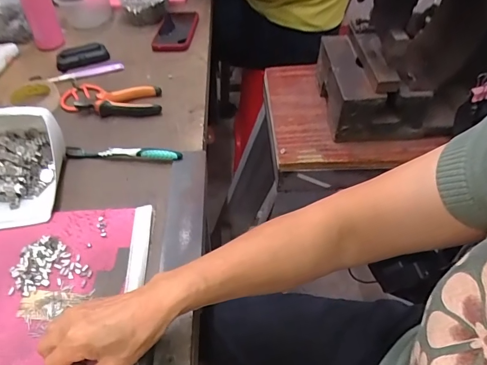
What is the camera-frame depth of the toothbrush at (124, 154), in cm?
59.2
